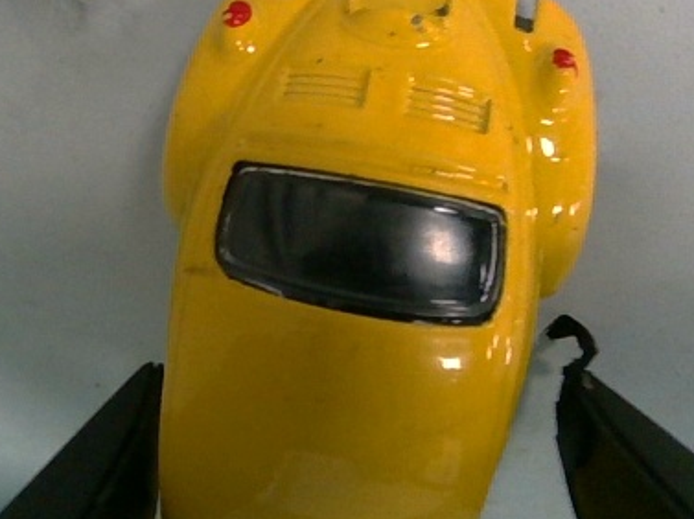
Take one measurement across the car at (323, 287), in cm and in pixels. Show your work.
Physical span ≈ 3.6 cm
Opposite edges: (176, 269), (534, 313)
Span in pixels = √((534 - 176)² + (313 - 269)²) = 361 px
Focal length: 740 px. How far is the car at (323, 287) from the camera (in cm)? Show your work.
Distance from the camera = focal length × physical span / span in pixels = 740 × 3.6 / 361 = 7.4 cm
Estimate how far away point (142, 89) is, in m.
0.102
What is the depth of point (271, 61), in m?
0.076
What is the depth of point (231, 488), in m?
0.078
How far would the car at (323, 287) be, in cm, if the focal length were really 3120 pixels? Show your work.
Distance from the camera = focal length × physical span / span in pixels = 3120 × 3.6 / 361 = 31.1 cm
